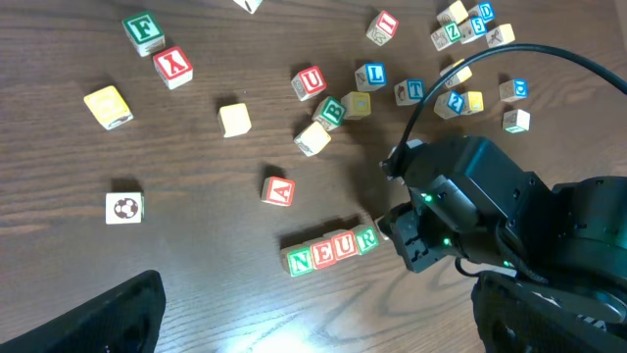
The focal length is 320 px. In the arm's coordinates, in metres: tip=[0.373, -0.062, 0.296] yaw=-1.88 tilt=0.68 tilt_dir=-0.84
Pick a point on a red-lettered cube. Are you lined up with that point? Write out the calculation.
Red-lettered cube: at (277, 194)
Spot straight below the gripper: (215, 233)
Offset right in the image ≈ 0.065 m
Offset up in the image ≈ 0.046 m
Image right, in the arm's axes = (cos(yaw), sin(yaw)) = (cos(-1.88), sin(-1.88)) = (-0.304, -0.953)
Image up, in the arm's axes = (-sin(yaw), cos(yaw)) = (0.953, -0.304)
Move = offset right × image right + offset up × image up = 0.065 × (-0.304, -0.953) + 0.046 × (0.953, -0.304) = (0.024, -0.076) m
Target = tip + move = (0.373, -0.062) + (0.024, -0.076) = (0.397, -0.138) m
Distance to move = √(0.024² + (-0.076)²) = 0.080 m
Lined up (within 0.02 m)? 0.080 ≥ 0.02, so no
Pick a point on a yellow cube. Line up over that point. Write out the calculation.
Yellow cube: at (233, 119)
Spot straight below the gripper: (215, 233)
Offset right in the image ≈ 0.010 m
Offset up in the image ≈ 0.129 m
Image right, in the arm's axes = (cos(yaw), sin(yaw)) = (cos(-1.88), sin(-1.88)) = (-0.304, -0.953)
Image up, in the arm's axes = (-sin(yaw), cos(yaw)) = (0.953, -0.304)
Move = offset right × image right + offset up × image up = 0.010 × (-0.304, -0.953) + 0.129 × (0.953, -0.304) = (0.120, -0.049) m
Target = tip + move = (0.373, -0.062) + (0.120, -0.049) = (0.493, -0.111) m
Distance to move = √(0.120² + (-0.049)²) = 0.130 m
Lined up before the move (within 0.02 m)? 0.130 ≥ 0.02, so no
